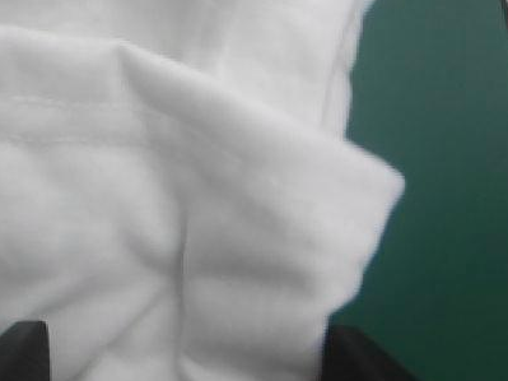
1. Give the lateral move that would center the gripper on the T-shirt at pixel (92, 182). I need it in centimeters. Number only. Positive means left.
2.0
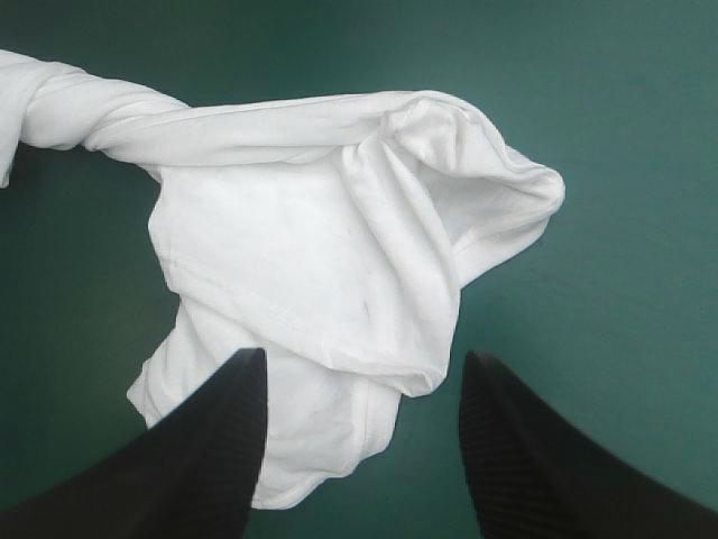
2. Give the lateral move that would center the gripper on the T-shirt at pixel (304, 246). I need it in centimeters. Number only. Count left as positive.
3.3
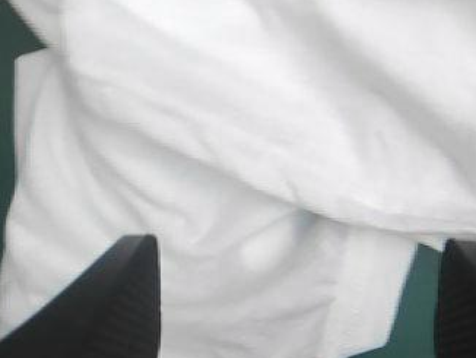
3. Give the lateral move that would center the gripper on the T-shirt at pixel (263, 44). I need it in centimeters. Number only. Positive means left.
1.3
